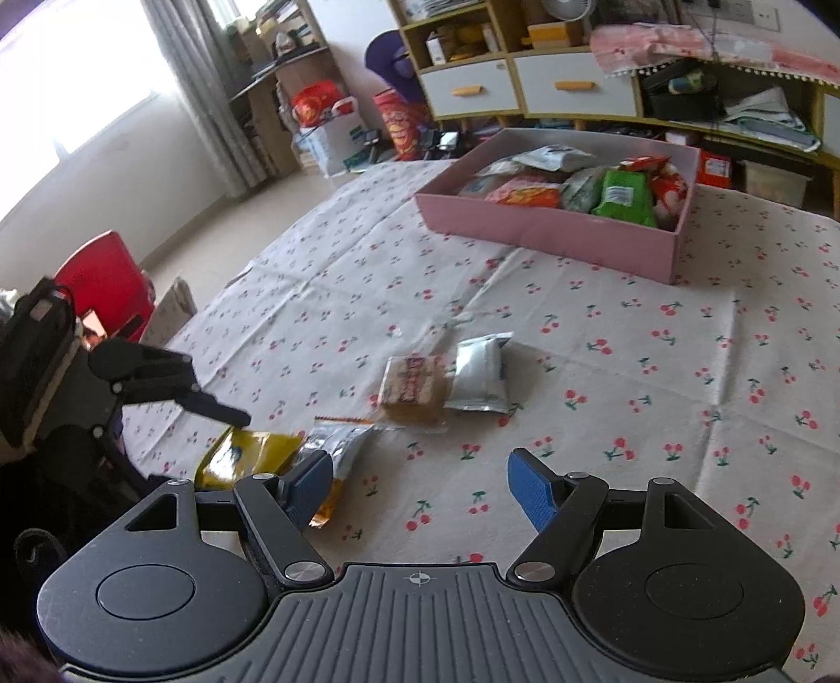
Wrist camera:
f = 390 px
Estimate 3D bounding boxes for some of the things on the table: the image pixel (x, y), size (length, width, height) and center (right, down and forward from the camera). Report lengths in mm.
1. silver snack packet: [479, 384], [51, 36, 16], [39, 20, 244] mm

